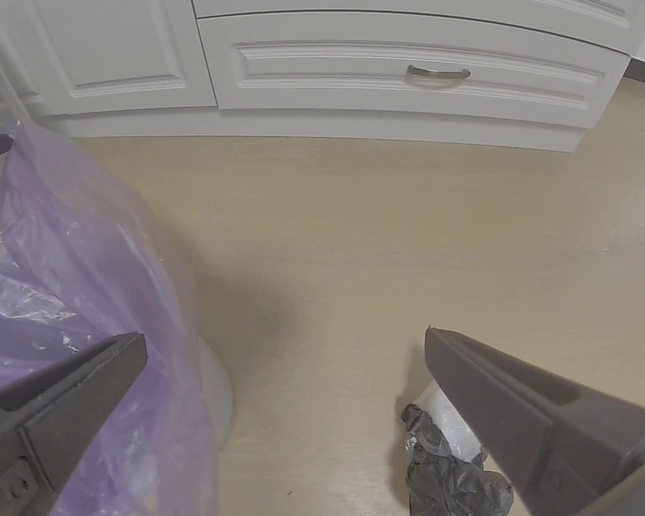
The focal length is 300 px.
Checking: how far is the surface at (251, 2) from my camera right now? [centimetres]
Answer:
33.5 cm
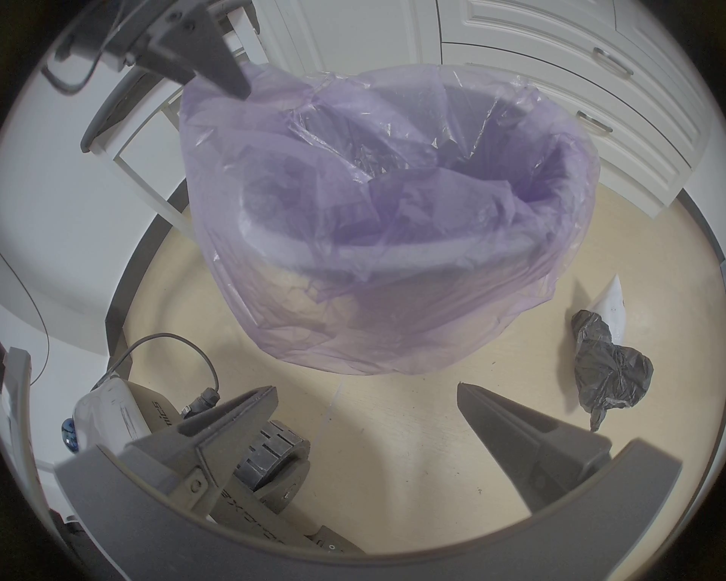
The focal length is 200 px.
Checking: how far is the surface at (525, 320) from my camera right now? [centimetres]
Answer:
24.3 cm
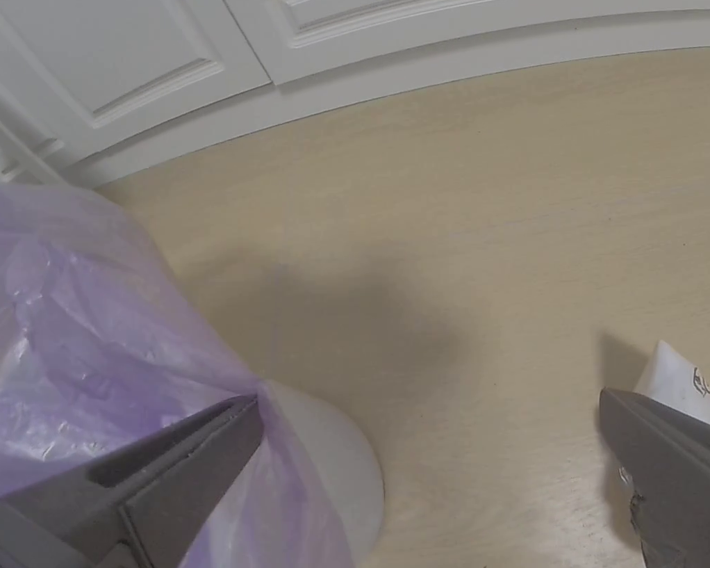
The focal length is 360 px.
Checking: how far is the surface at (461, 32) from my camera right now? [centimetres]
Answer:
37.7 cm
